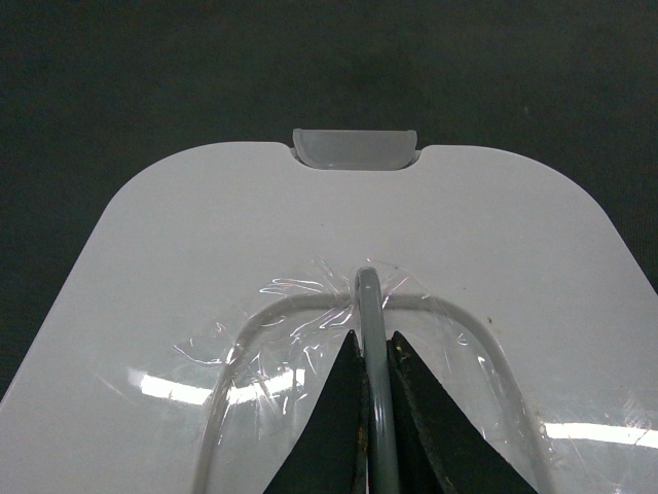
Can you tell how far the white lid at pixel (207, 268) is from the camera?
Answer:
15.3 cm
